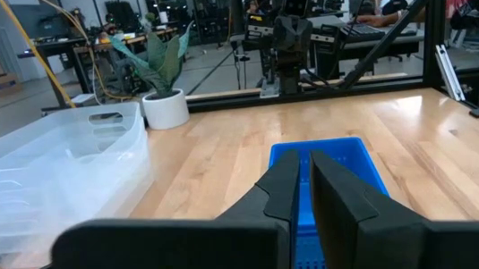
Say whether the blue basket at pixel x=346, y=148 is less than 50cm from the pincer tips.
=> yes
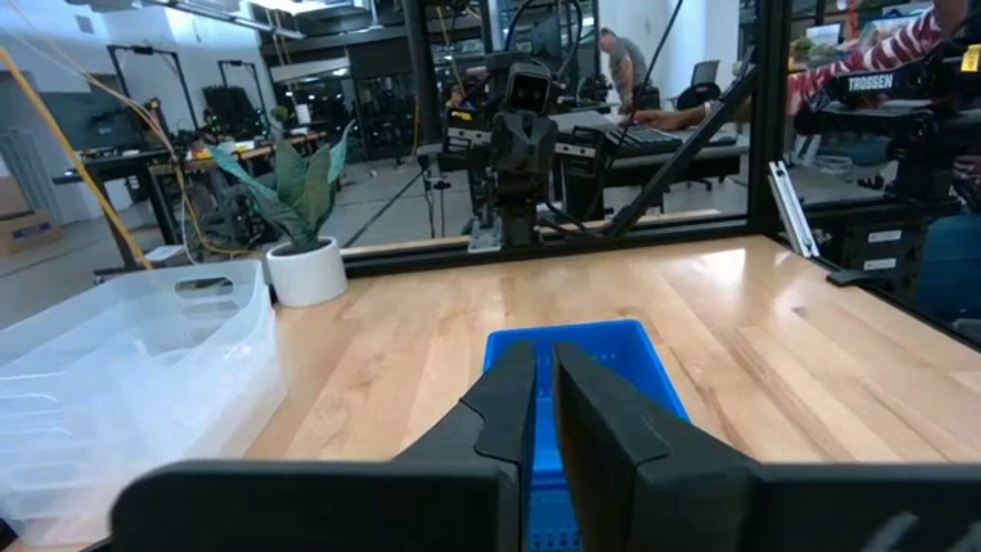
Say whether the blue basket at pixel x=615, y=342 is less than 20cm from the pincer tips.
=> no
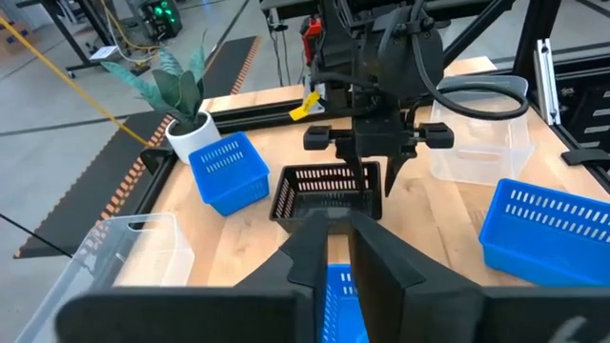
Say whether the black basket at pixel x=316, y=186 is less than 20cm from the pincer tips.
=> no
